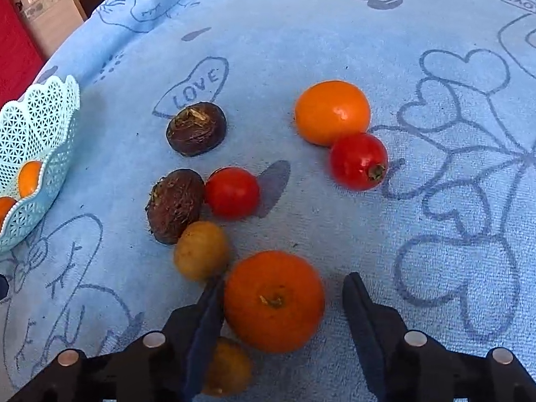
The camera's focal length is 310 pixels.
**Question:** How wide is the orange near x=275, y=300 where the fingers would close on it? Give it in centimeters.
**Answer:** about 3.6 centimeters

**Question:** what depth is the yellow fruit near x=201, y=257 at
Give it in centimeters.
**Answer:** about 12.6 centimeters

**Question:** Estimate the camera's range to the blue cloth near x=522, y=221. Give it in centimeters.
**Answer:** about 11.7 centimeters

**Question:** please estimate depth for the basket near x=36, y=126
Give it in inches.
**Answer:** about 9.8 inches

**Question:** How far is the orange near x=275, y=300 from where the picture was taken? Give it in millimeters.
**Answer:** about 98 millimeters

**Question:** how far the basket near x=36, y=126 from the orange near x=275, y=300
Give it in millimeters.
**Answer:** about 337 millimeters

